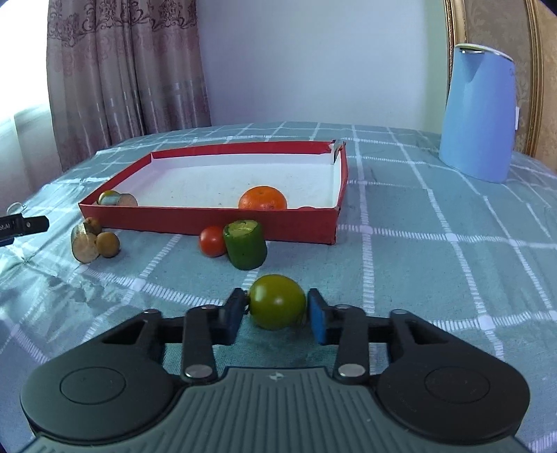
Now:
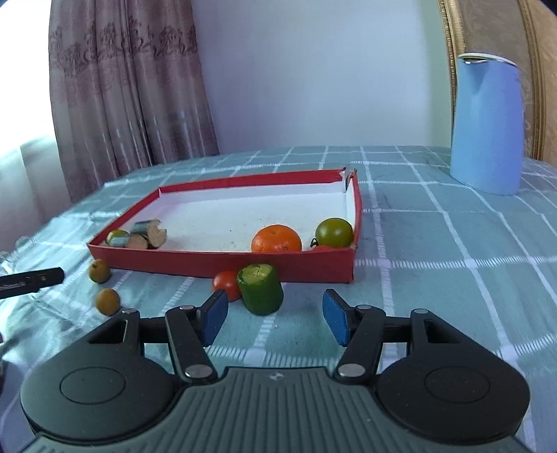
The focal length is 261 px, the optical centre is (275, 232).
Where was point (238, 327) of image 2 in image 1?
[221, 280]
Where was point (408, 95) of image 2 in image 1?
[404, 81]
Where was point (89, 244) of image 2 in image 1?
[80, 204]
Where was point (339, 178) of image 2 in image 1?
[328, 150]
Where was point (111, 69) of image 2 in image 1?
[108, 39]
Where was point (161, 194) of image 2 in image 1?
[152, 159]
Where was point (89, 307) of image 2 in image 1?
[78, 265]
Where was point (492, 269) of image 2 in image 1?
[472, 244]
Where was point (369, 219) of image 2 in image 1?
[354, 189]
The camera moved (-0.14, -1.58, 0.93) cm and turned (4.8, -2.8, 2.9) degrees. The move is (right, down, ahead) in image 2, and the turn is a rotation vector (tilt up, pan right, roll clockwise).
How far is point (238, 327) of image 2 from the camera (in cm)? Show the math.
In image 1: (221, 280)
Lens distortion: too large to triangulate
Depth ≈ 18.4 cm
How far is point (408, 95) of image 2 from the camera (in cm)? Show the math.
In image 1: (404, 81)
Lens distortion: too large to triangulate
Depth ≈ 83.6 cm
